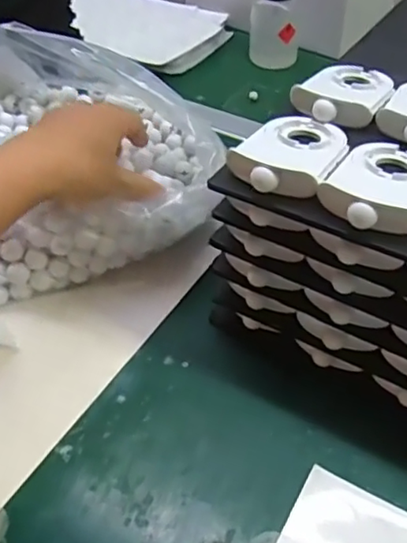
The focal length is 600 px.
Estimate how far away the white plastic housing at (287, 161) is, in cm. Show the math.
Edge pixels: (227, 153), (346, 153)
True size ≈ 7.3 cm
Size in pixels = 346 - 227 = 119 px
Distance from the camera = focal length × true size / size in pixels = 600 × 7.3 / 119 = 36.8 cm
